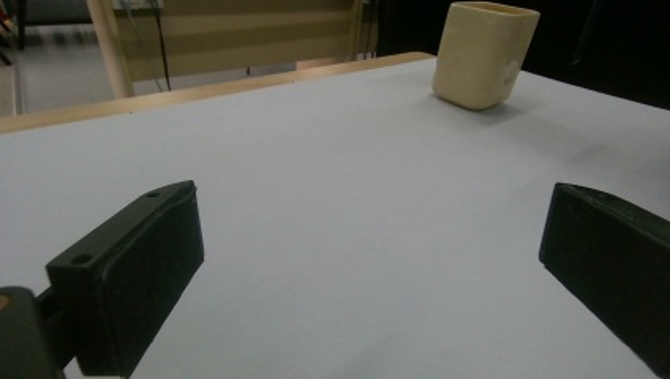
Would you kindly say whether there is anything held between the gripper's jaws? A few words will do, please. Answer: No, nothing is held.
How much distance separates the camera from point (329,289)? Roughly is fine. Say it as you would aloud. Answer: Nineteen centimetres.
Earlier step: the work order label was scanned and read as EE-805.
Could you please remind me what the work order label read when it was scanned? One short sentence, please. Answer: The work order label read EE-805.
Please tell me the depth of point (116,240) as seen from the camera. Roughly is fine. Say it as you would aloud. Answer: Six centimetres.
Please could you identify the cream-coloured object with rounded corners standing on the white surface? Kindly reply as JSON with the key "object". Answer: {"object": "cup"}
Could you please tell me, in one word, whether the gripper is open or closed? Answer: Open
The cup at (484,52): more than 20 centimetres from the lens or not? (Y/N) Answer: Y.
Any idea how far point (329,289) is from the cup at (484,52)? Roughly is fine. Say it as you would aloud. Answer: Thirty-three centimetres.
